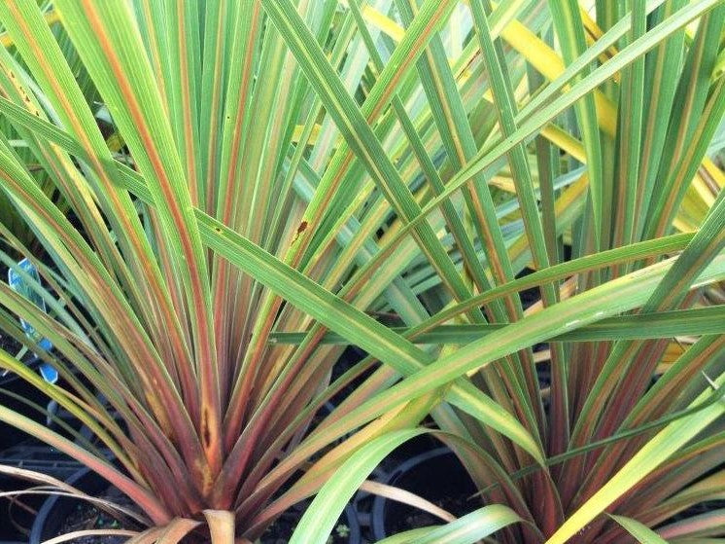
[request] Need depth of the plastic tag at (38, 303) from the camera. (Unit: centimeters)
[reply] Looks like 90.4 cm.
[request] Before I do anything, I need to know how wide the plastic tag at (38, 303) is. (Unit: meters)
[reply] 0.024 m
